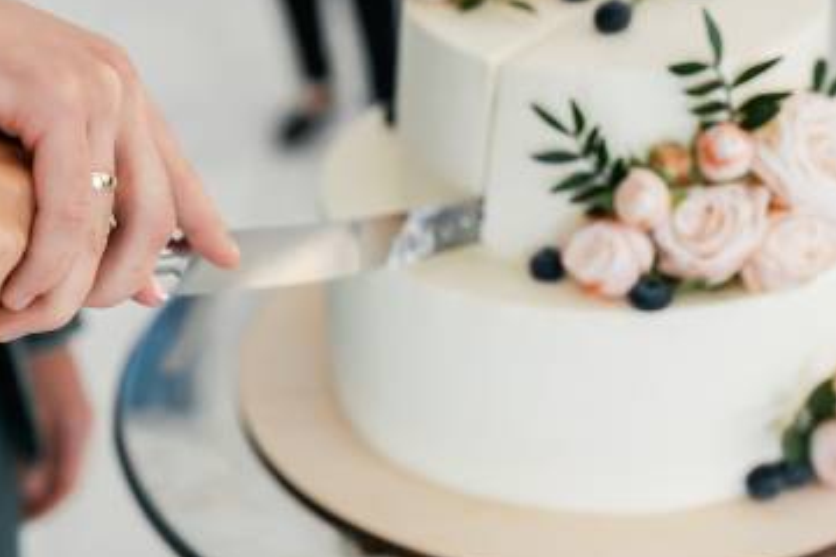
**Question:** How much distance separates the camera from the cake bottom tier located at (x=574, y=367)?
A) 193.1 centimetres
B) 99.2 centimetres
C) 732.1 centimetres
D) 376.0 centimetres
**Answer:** B

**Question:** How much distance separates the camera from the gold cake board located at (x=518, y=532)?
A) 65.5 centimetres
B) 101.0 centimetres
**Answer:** B

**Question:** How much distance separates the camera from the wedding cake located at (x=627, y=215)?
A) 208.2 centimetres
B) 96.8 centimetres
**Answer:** B

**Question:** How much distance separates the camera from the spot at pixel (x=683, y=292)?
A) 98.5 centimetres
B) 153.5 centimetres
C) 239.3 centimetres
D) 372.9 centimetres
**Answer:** A

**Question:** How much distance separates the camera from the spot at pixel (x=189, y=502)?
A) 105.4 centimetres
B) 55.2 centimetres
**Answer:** A

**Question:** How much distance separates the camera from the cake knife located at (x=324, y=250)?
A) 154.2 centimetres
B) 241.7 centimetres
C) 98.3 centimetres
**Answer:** C

